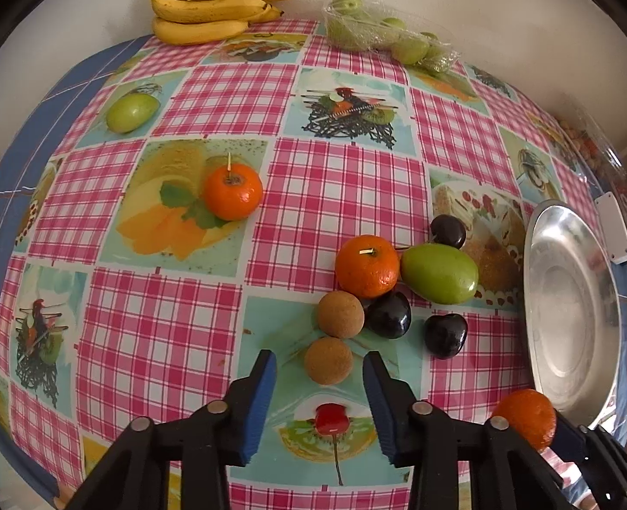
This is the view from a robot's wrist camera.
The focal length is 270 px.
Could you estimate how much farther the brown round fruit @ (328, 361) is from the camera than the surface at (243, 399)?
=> about 4.5 cm
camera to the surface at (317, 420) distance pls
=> about 12.7 cm
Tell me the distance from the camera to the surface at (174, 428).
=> about 6.2 cm
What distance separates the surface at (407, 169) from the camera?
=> about 19.5 cm
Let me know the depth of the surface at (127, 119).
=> about 17.5 cm
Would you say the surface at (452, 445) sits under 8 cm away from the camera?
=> yes
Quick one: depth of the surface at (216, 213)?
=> about 15.1 cm
